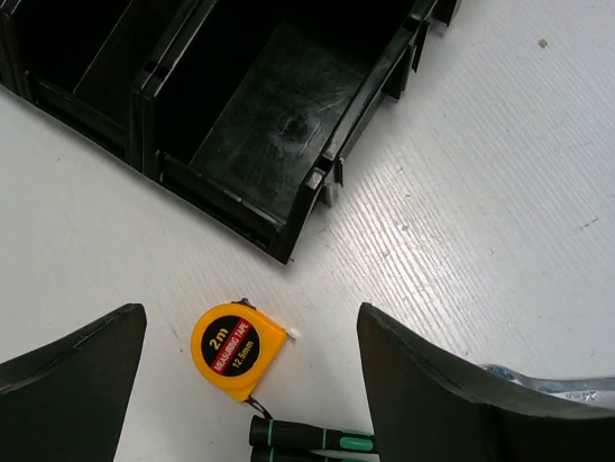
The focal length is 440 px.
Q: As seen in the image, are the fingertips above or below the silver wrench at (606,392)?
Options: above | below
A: above
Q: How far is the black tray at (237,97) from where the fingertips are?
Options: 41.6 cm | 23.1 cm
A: 23.1 cm
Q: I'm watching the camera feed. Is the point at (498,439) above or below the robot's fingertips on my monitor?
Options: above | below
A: below
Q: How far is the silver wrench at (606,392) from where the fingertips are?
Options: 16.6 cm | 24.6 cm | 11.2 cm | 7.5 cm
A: 24.6 cm
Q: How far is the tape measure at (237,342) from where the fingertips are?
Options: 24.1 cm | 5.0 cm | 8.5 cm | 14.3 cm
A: 14.3 cm
